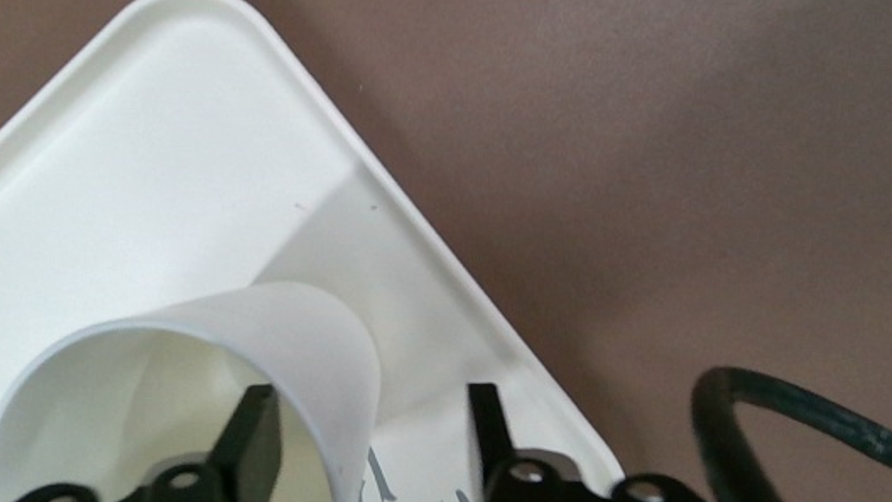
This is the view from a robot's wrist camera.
Distance from the end of the fingers to the cup at (171,394), please. Give it in cm. 6.6
